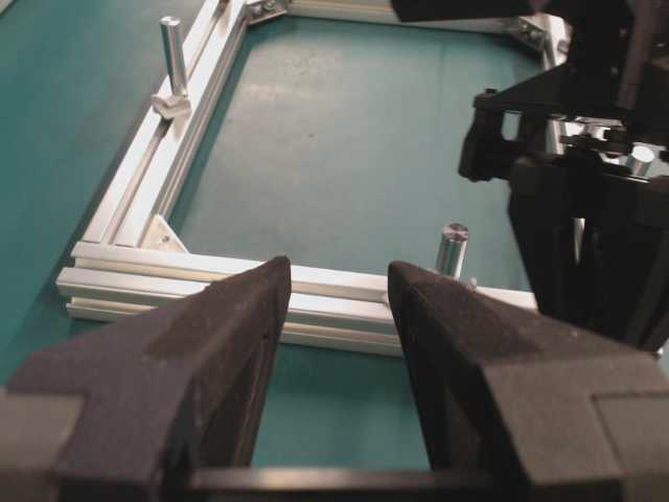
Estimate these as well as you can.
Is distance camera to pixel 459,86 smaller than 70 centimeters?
Yes.
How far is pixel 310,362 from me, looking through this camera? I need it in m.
0.341 meters.
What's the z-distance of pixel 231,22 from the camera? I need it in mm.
525 millimeters.
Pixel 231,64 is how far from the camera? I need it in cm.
52.3 centimeters.
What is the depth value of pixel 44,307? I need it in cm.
36.2 centimeters.
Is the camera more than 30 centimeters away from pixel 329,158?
Yes.
